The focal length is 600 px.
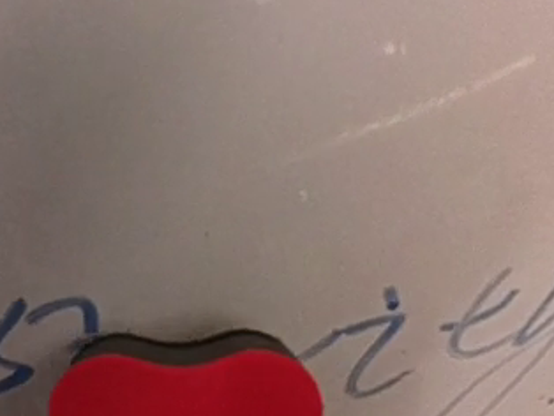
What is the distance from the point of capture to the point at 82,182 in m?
0.09

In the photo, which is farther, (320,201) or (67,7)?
(320,201)

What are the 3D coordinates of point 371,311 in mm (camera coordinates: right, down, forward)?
(19, 20, 117)

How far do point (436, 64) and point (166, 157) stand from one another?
4.6 centimetres

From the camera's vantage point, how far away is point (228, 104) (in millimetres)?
90

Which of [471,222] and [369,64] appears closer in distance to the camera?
[369,64]

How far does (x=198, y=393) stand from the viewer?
7.9 cm

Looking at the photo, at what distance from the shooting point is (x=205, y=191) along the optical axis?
9.6 centimetres

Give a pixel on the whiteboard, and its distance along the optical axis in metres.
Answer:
(156, 30), 0.082 metres

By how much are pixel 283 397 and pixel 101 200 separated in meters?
0.04

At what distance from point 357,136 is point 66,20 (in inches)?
1.93

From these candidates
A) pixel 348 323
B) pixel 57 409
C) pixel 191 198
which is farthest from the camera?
pixel 348 323

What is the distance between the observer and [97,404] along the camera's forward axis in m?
0.08

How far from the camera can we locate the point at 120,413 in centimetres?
7.7

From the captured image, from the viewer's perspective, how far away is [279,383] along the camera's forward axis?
81mm

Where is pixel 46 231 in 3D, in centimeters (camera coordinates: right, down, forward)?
(-3.7, 0.4, 9.2)

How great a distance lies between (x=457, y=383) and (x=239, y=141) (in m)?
0.08

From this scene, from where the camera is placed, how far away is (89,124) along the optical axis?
0.280 feet
